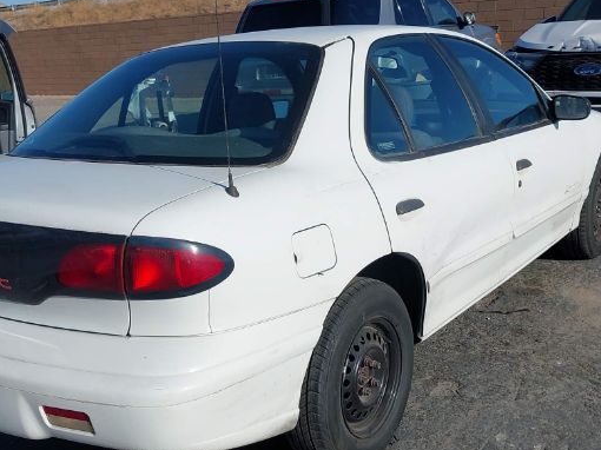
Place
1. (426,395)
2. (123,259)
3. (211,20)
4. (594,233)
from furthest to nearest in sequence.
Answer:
(211,20)
(594,233)
(426,395)
(123,259)

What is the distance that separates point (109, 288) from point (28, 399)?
439 millimetres

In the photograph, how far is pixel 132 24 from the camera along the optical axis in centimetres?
2435

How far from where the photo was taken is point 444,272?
11.1ft

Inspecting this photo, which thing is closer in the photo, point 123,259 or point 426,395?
point 123,259

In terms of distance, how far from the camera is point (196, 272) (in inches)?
91.2

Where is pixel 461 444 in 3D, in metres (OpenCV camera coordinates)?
(0.61, 0.84, 3.15)

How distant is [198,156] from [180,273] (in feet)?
2.29

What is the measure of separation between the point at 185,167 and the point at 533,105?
2.46 m

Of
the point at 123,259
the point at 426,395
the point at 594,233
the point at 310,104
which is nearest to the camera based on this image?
the point at 123,259

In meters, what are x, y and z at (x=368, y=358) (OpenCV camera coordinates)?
(0.24, 0.48, 2.99)

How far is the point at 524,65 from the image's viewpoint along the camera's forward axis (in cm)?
818

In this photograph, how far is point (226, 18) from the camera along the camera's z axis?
92.5ft

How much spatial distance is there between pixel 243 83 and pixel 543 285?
2.56m

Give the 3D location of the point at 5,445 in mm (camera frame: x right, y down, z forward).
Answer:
(-1177, 880, 3199)

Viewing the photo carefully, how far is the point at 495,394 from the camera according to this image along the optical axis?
11.7 feet

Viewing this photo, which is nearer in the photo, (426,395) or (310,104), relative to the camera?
(310,104)

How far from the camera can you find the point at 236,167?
9.12 ft

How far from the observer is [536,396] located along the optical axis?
355cm

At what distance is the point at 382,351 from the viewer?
3067 millimetres

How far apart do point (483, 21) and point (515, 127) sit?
16.4 m

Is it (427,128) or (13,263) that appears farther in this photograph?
(427,128)

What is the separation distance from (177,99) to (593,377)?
86.8 inches
